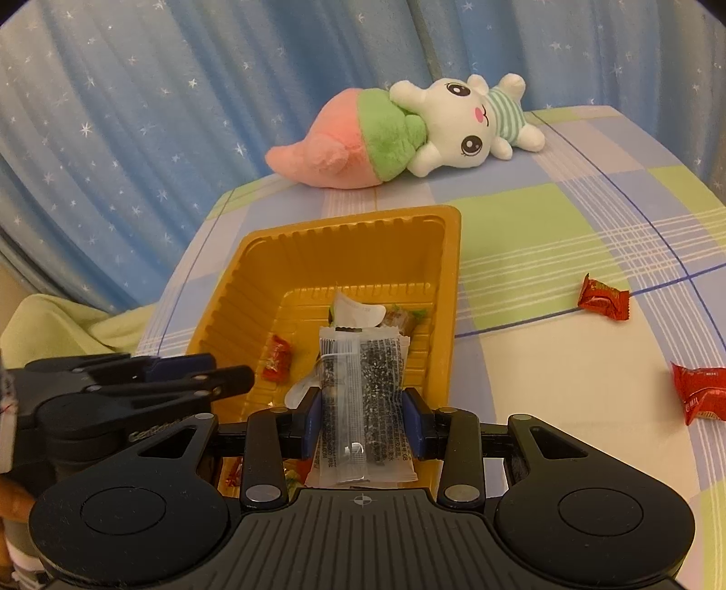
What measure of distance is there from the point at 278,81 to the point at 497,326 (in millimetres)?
571

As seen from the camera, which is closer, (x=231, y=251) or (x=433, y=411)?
(x=433, y=411)

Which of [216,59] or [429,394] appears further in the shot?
[216,59]

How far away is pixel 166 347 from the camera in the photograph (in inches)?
15.00

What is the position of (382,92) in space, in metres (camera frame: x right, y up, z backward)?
(0.026, 0.277, -0.358)

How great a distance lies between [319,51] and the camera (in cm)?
50.2

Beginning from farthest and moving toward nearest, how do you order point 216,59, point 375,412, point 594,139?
point 216,59, point 594,139, point 375,412

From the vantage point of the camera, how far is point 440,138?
1.170 feet

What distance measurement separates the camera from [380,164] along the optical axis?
0.366 meters

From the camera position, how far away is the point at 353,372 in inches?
5.63

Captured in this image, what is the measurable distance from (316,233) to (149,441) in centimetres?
24.9

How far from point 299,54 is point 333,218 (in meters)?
0.455

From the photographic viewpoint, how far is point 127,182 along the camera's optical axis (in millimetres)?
615

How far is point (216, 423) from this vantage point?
0.085m

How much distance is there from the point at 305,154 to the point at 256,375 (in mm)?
256

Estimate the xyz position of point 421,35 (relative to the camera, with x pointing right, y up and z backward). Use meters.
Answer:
(0.098, 0.461, -0.414)

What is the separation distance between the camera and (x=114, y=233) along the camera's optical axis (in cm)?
79.0

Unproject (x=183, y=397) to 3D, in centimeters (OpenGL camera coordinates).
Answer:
(-8.6, -4.0, -14.4)

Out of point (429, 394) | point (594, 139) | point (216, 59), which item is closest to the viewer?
point (429, 394)

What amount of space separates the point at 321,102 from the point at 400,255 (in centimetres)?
47.7

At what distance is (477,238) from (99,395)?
0.325 meters

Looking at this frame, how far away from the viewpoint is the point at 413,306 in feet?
0.944

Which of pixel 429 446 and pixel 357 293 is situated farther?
pixel 357 293
